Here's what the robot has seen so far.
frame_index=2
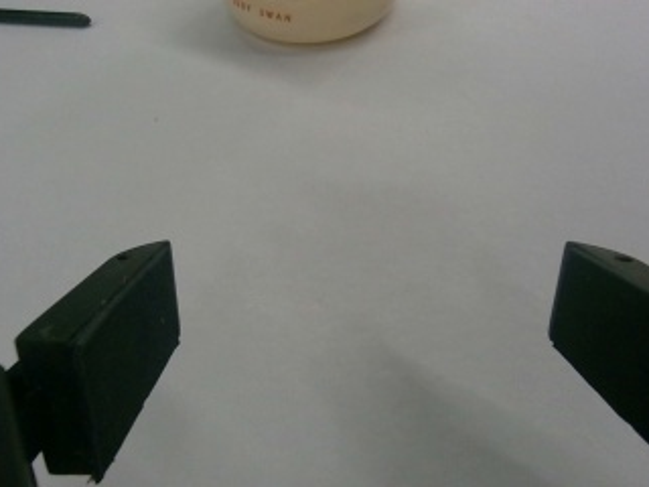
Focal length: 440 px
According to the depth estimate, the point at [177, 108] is 21.9 centimetres from the camera.
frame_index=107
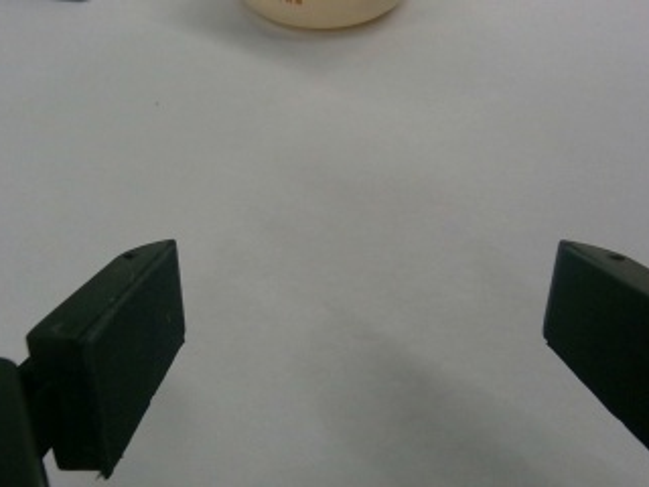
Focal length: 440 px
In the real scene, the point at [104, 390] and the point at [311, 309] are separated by 8.9 centimetres, point to point.
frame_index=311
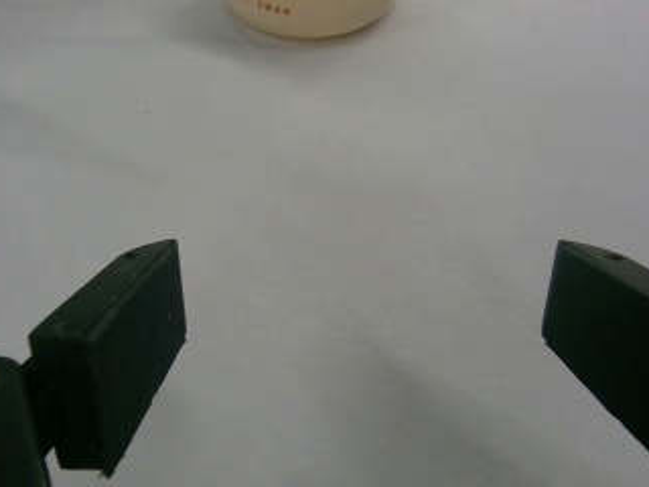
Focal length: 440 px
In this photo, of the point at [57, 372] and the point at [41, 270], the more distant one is the point at [41, 270].
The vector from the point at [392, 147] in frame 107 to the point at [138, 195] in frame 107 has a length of 10.6 centimetres.
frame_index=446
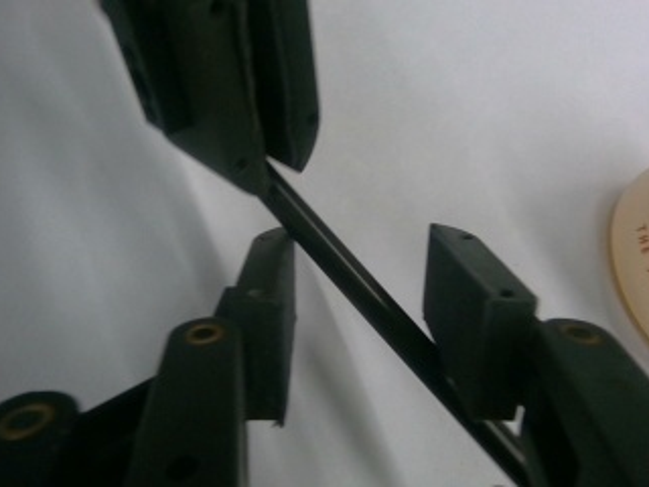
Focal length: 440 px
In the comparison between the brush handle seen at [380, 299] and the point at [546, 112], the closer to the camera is the brush handle seen at [380, 299].
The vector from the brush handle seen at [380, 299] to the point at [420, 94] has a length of 12.2 centimetres.
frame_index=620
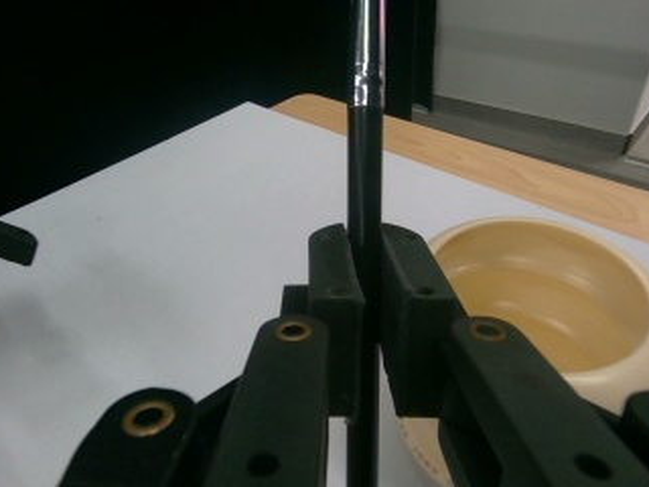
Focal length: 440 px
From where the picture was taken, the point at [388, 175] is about 41.6 centimetres away.
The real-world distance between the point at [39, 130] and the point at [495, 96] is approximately 154.0 centimetres.
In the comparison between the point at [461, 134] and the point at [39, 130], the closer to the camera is the point at [39, 130].
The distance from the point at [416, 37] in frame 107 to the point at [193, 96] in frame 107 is 11.8 centimetres.
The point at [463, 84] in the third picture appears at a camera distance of 21.6 centimetres.
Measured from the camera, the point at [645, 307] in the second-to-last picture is 16.7 centimetres away.
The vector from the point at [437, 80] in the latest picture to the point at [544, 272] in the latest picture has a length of 182.1 centimetres.
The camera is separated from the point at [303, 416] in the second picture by 13.0 centimetres.
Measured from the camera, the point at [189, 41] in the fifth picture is 92.1 centimetres away.
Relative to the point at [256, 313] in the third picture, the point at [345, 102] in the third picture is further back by 5.8 centimetres.
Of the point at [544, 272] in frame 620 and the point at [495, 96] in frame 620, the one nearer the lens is the point at [544, 272] in frame 620.
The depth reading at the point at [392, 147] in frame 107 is 18.7 centimetres.
